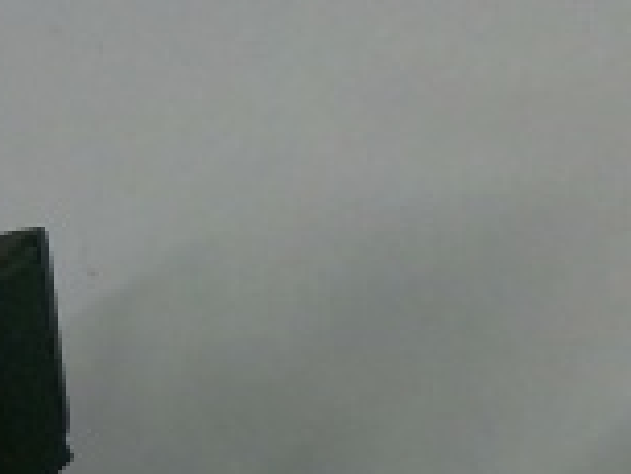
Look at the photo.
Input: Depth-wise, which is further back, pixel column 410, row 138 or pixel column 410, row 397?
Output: pixel column 410, row 138
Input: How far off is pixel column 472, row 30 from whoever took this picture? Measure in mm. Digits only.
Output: 169
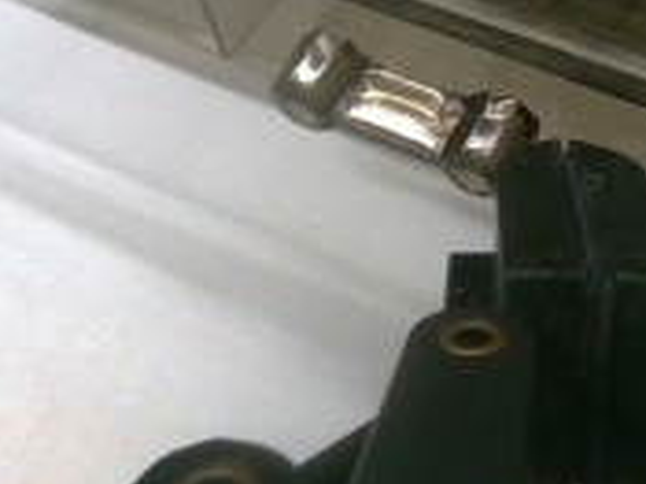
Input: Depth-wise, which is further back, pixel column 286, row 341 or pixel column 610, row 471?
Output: pixel column 286, row 341
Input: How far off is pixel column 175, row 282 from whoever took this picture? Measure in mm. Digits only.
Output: 153
